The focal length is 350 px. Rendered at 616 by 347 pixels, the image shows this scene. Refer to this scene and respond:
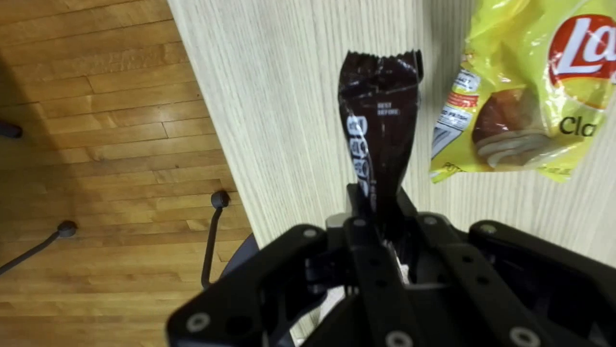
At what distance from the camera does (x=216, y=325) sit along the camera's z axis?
8.4 cm

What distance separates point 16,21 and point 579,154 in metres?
1.446

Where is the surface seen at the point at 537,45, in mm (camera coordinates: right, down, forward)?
(121, -69, 189)

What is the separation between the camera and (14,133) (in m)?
1.263

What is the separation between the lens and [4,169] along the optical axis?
1.402m

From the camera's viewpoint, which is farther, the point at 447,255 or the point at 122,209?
the point at 122,209

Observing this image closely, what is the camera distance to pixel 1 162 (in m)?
1.383

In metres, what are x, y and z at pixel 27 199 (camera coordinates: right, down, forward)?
(-1.178, 0.109, 1.471)

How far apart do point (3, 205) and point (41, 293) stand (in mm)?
577

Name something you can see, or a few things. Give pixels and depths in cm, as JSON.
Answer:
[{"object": "wrapper", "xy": [382, 120], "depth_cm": 12.5}]

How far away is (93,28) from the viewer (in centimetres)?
106.4

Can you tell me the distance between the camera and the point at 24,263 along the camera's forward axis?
170.3 cm

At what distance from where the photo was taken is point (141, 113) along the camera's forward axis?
119.3cm

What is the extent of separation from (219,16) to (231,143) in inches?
4.04

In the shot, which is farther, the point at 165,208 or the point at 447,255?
the point at 165,208

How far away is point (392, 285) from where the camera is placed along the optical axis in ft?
0.293

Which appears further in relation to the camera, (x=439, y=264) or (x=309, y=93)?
(x=309, y=93)

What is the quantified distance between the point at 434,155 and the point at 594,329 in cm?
16.8
